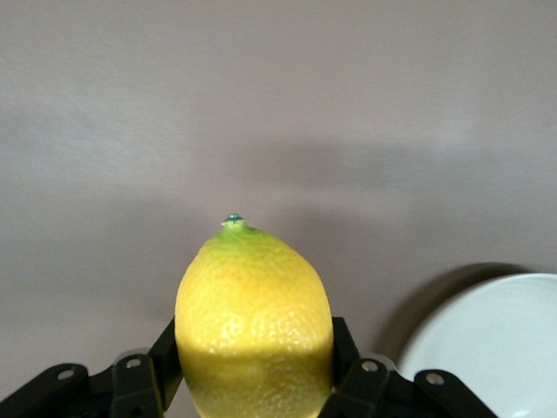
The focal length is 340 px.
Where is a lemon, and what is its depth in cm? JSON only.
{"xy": [254, 324], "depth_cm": 10.9}
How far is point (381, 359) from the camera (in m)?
0.115
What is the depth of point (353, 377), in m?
0.105
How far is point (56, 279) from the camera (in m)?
0.230
